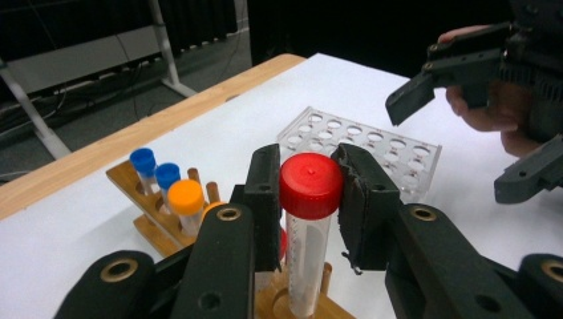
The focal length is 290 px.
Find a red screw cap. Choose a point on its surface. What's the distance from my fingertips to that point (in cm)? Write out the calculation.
Where the fingertips would meet: pixel (306, 179), depth: about 11.4 cm
Red screw cap: pixel (311, 181), depth: about 8.5 cm
Ahead = object depth - fingertip depth = 8.5 - 11.4 = -2.9 cm
Right of the fingertips: about -0.1 cm
Down from the fingertips: about -0.1 cm
Distance = sqrt(ahead^2 + right^2 + down^2) = sqrt((-2.9)^2 + (-0.1)^2 + (-0.1)^2) = 2.9 cm
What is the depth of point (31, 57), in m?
1.297
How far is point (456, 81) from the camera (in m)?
0.218
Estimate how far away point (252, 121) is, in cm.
46.0
